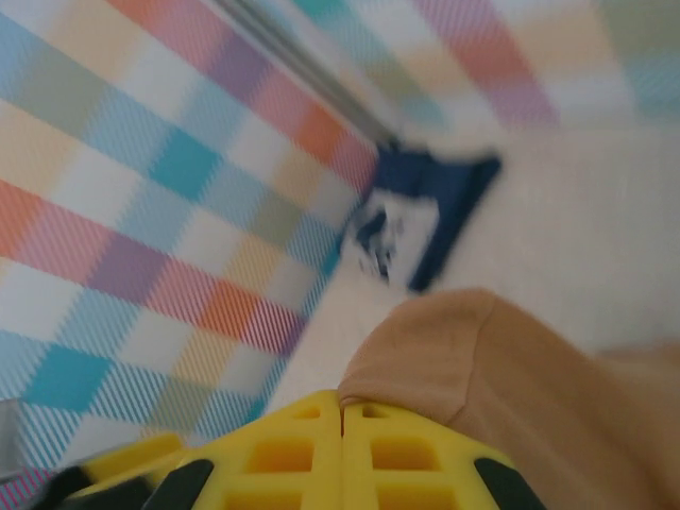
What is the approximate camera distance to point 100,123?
548 mm

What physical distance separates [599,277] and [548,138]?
0.207 metres

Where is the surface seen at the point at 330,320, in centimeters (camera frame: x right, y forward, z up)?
(-0.7, 69.3, -10.6)

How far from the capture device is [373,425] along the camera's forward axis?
0.073 metres

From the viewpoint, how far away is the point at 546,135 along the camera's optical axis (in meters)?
0.539

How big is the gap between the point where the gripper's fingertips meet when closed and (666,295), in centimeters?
41.0

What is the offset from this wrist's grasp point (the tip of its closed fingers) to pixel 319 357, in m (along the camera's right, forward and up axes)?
(-0.027, 0.581, -0.128)

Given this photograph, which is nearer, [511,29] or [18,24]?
[511,29]

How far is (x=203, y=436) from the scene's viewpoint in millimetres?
715

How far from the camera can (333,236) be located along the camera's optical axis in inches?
31.56

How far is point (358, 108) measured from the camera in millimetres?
752

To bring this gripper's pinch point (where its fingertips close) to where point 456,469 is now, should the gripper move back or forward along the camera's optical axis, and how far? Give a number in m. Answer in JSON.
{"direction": "back", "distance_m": 0.033}

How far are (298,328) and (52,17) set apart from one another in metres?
0.583

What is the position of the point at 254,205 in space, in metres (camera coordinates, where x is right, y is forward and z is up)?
(-0.135, 0.699, 0.085)

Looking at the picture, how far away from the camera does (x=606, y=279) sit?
0.415 meters

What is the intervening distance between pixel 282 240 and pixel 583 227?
465 mm

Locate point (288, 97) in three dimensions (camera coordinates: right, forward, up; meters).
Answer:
(-0.078, 0.699, 0.267)

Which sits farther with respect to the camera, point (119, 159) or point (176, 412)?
point (176, 412)

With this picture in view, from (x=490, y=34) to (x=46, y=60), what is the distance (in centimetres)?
52.8

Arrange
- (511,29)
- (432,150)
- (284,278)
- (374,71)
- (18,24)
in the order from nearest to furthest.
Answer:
1. (511,29)
2. (18,24)
3. (374,71)
4. (432,150)
5. (284,278)

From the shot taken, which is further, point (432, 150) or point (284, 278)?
point (284, 278)

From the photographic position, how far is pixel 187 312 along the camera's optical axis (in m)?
0.663

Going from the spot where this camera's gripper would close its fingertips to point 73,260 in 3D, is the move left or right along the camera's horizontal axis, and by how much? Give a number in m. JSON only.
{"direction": "left", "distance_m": 0.353}

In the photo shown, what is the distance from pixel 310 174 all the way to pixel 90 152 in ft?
1.134

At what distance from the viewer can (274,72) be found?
677mm

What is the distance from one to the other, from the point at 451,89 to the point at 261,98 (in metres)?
0.295

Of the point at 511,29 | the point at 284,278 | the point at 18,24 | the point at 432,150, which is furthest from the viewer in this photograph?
the point at 284,278
